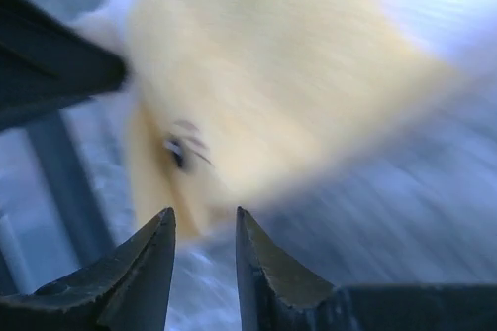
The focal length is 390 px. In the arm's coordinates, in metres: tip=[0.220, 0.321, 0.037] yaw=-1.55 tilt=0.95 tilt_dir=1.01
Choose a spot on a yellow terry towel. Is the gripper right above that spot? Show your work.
Yellow terry towel: at (281, 53)
Going straight down, the gripper lands at: (255, 196)
Gap right in the image ≈ 0.020 m
Gap up in the image ≈ 0.062 m
Image right, in the arm's axes = (cos(yaw), sin(yaw)) = (cos(-1.55), sin(-1.55)) = (0.021, -1.000)
Image up, in the arm's axes = (-sin(yaw), cos(yaw)) = (1.000, 0.021)
Move = gap right * image right + gap up * image up = 0.020 * (0.021, -1.000) + 0.062 * (1.000, 0.021) = (0.062, -0.019) m
New position = tip + move = (0.220, 0.321) + (0.062, -0.019) = (0.282, 0.302) m
Length of the move = sqrt(0.062^2 + (-0.019)^2) = 0.065 m
Lined up (within 0.02 m)? 0.065 >= 0.02, so no
